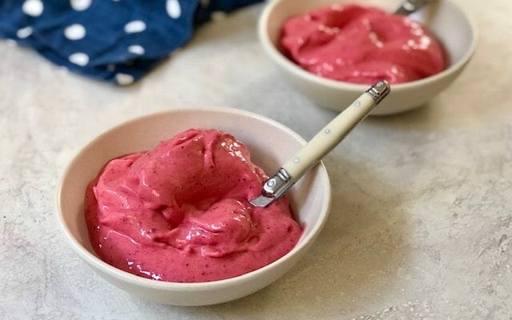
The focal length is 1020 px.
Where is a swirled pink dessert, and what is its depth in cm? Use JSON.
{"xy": [187, 211], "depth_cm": 54.5}
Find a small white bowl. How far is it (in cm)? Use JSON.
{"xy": [158, 130], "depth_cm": 60.3}
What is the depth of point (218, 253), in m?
0.519
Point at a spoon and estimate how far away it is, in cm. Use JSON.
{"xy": [320, 145], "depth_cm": 55.7}
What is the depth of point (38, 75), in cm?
71.0
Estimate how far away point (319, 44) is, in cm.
67.9
